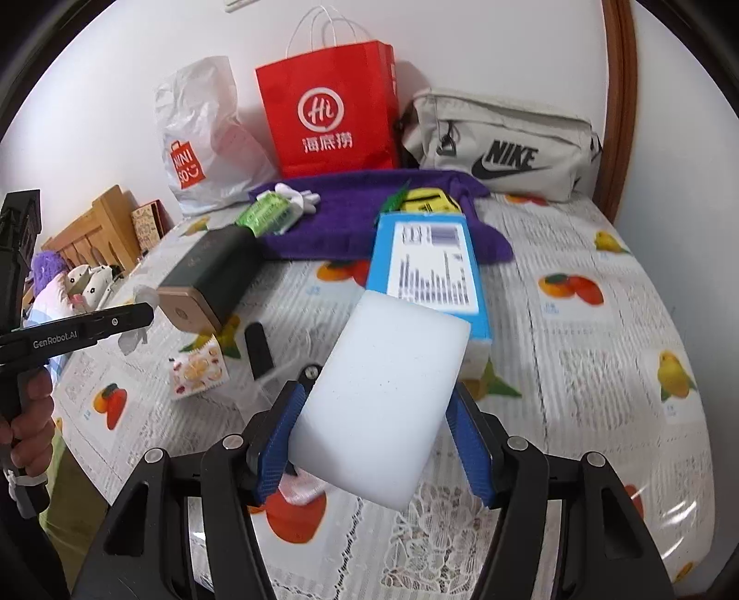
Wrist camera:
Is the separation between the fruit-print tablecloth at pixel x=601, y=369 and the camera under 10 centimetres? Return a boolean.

False

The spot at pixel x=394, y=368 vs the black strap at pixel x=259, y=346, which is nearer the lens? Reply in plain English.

The spot at pixel x=394, y=368, by the look of it.

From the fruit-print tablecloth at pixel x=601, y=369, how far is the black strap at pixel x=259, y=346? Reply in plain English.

Straight line: 31.7 centimetres.

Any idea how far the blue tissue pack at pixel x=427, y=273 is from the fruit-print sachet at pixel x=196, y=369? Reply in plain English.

Just about 23.3 centimetres.

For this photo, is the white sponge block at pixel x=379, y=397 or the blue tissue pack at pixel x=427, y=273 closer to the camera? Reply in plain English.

The white sponge block is nearer the lens.

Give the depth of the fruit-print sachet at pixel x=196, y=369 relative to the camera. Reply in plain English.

The camera is 23.6 centimetres from the fruit-print sachet at pixel x=196, y=369.

